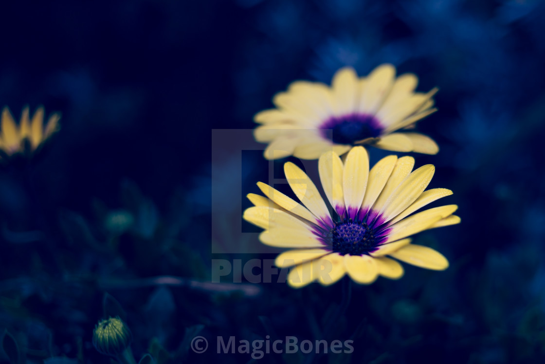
1. What is the distance between the camera and the point at 418,189 in cm? Reply in plain English.
Looks like 16.4 centimetres.
2. For the log: distance between the point at 278,167 and the purple flower center at 351,128 in cm? Reply in plain English.
Around 2.8 centimetres.
3. Depth of the purple flower center at 351,128 from the viewer in cm? Reply in plain English.
It's roughly 20.4 centimetres from the lens.
4. Distance of the yellow petal at 355,179 from the lens in cm? Reply in plain English.
Its depth is about 17.3 centimetres.
5. Please verify whether the lens is less than 7 centimetres from the green flower bud at 112,336.
no
6. Please determine how far apart the yellow petal at 355,179 and the flower disc florets at 352,238 are. Measure in cm. Reply in plain English.
Approximately 1.7 centimetres.
7. Tell me the distance from the camera to the flower disc florets at 352,238. Measure in cm. Reply in plain English.
Roughly 17.7 centimetres.
8. Distance of the point at 251,245 from the lens in cm? Reply in plain English.
Approximately 22.1 centimetres.
